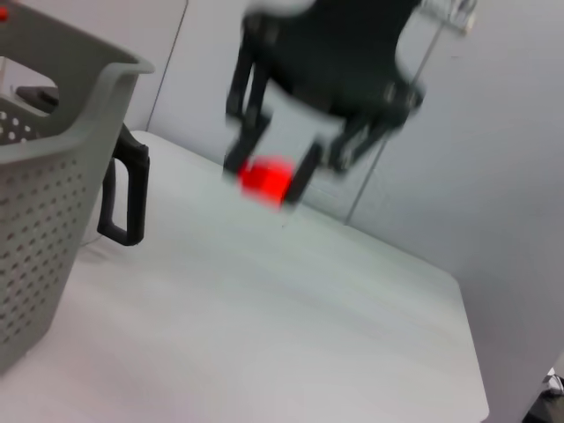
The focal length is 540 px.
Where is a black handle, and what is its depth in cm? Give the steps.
Location: (129, 152)
Endpoints: (120, 243), (129, 131)
Span in the image = sqrt((129 - 120)**2 + (243 - 131)**2) = 112 px
True span ~ 10.0 cm
Distance from the camera = focal length * true span / span in the image = 540 * 10.0 / 112 = 48.2 cm
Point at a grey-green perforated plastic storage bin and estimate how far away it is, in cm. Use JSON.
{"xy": [55, 154], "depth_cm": 25.3}
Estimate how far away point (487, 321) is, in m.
0.874
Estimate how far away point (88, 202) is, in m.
0.317
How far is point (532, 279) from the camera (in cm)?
84.1
